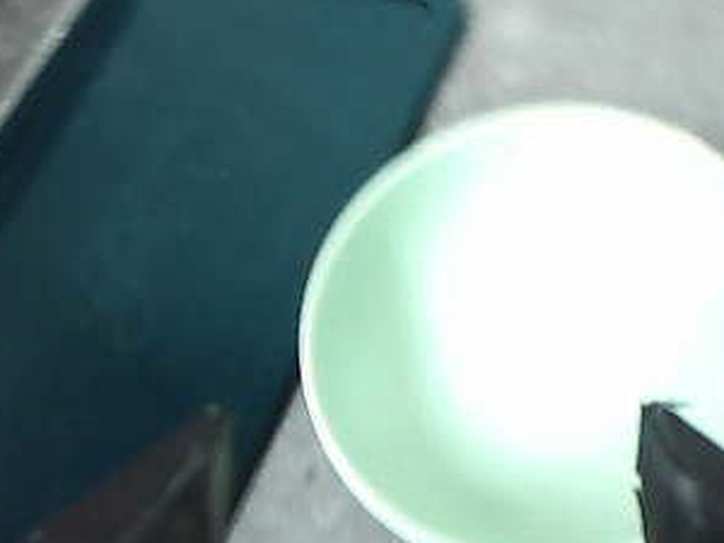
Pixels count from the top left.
The camera is separated from the surface at <95, 493> by 4.2 inches.
Of the surface at <155, 90> and the surface at <44, 486>, the camera is closer to the surface at <44, 486>.
The distance from the camera to the surface at <667, 47> comes out to 15.2 inches.
Seen from the camera, the surface at <469, 162> lies at a depth of 13.6 inches.
From the lens, the surface at <372, 95> is about 15.9 inches away.
From where the picture was taken, the surface at <604, 80> is about 15.2 inches away.
Straight-line distance, the surface at <372, 95> to the surface at <44, 486>: 6.9 inches.
